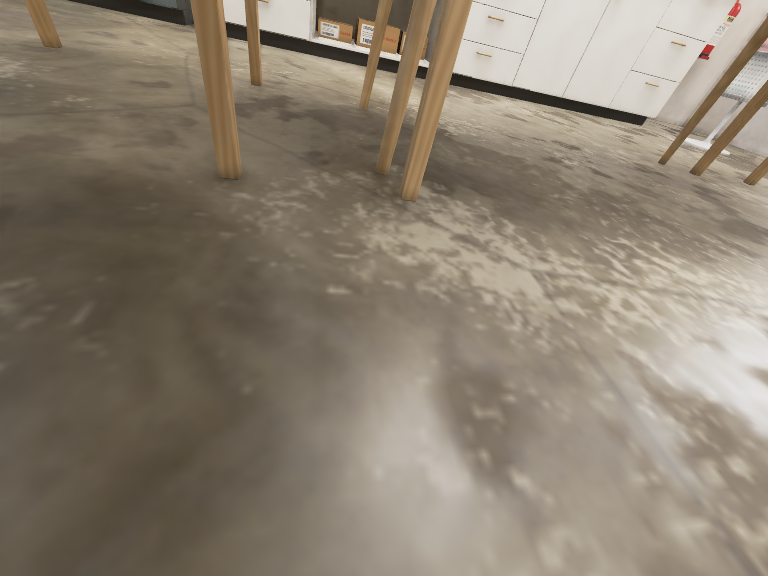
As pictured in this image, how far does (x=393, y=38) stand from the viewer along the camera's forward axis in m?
2.265

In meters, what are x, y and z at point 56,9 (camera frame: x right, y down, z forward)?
(-1.728, -1.470, 1.646)

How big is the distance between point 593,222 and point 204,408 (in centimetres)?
101.7

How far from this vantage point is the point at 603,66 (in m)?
2.359

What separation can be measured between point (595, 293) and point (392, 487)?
0.551m

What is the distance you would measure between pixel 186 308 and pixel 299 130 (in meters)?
0.783

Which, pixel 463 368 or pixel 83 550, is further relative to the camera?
pixel 463 368

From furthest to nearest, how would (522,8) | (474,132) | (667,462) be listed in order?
(522,8) → (474,132) → (667,462)

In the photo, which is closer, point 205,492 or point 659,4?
point 205,492

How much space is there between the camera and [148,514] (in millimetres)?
251

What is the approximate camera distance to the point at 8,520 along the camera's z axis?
0.234 meters

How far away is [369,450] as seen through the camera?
0.319 meters

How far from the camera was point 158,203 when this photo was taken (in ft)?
1.841

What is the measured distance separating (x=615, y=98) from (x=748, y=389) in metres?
2.950

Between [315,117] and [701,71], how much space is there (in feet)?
13.906

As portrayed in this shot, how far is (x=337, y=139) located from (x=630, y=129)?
269.4 centimetres

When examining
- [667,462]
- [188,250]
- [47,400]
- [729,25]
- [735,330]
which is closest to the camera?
[47,400]

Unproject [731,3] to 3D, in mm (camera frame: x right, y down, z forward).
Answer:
(2442, -2000, 2192)

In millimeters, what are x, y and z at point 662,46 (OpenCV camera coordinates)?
(2071, -1796, 2320)

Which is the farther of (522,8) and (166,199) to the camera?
(522,8)

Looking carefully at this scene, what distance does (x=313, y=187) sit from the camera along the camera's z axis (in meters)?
0.720

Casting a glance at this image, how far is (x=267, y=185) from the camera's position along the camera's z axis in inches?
27.01

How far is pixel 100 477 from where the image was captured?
0.861 ft
